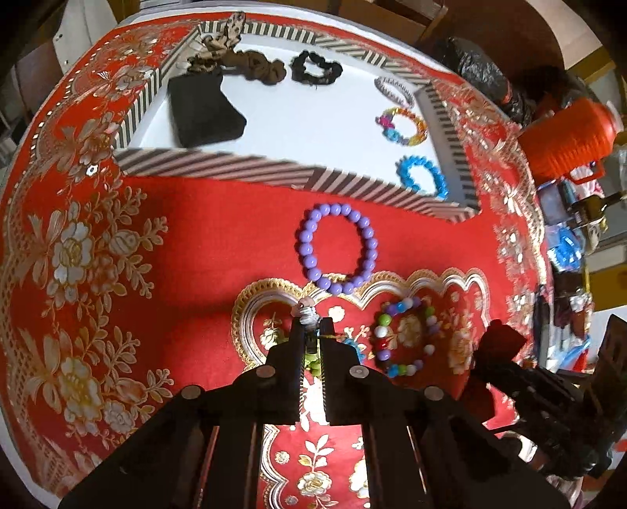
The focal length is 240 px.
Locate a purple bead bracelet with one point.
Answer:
(337, 251)

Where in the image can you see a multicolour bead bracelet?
(404, 337)

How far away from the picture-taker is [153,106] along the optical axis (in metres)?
0.14

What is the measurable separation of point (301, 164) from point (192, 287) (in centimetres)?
10.6

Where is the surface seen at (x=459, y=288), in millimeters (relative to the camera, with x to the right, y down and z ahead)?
(152, 27, 220)

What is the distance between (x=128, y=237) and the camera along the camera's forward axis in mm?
132

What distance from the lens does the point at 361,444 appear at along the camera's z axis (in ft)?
0.50

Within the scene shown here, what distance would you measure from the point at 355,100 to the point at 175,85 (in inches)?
7.55

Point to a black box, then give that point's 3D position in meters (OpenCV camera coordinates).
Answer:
[204, 110], at (-0.082, -0.114, 0.140)

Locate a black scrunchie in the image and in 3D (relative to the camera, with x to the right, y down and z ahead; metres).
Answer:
(316,69), at (0.002, -0.235, 0.223)

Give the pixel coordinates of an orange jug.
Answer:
(564,137)

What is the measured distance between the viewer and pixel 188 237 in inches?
5.83

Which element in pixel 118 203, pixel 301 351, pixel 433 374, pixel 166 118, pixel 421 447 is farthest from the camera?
pixel 433 374

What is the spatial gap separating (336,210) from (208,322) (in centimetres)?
12.3

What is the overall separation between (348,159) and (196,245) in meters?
0.15

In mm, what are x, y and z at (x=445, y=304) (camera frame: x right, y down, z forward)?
(129, 41, 209)

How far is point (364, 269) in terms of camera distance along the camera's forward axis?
17.8 centimetres

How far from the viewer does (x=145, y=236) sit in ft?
0.45

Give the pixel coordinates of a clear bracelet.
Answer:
(394,90)

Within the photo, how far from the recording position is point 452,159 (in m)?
0.24

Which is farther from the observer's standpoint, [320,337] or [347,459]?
[347,459]

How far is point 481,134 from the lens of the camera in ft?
1.14

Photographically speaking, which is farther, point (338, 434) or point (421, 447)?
point (338, 434)
